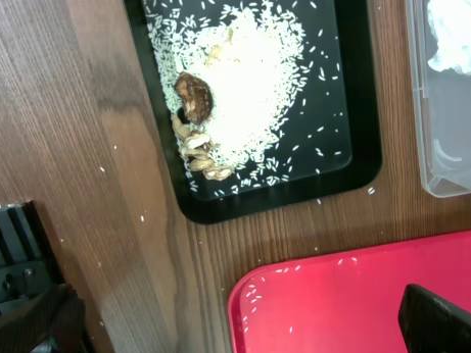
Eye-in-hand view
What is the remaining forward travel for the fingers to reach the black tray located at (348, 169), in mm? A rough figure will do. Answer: The axial distance from the jaws to the black tray located at (348, 169) is 241 mm.
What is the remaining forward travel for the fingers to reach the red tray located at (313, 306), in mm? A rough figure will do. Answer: The axial distance from the jaws to the red tray located at (313, 306) is 209 mm.
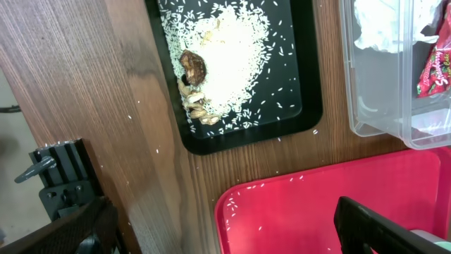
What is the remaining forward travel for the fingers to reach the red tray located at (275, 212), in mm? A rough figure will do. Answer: The axial distance from the jaws to the red tray located at (275, 212) is 209 mm.
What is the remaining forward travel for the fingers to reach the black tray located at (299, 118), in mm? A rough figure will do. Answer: The axial distance from the jaws to the black tray located at (299, 118) is 239 mm.
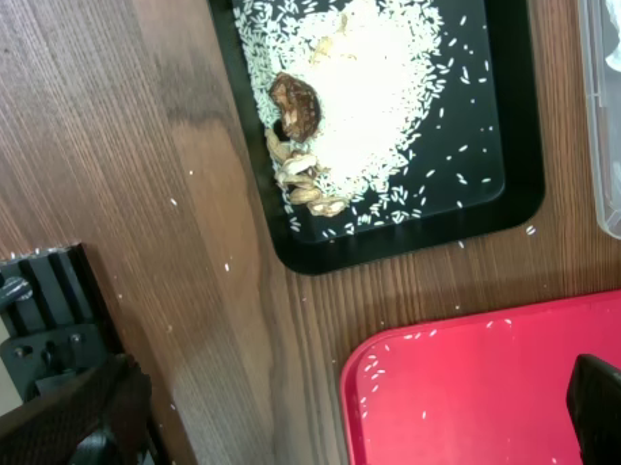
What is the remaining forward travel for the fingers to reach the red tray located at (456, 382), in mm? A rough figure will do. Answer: The axial distance from the jaws to the red tray located at (456, 382) is 209 mm.
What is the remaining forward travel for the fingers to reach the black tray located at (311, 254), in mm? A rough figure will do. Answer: The axial distance from the jaws to the black tray located at (311, 254) is 213 mm.
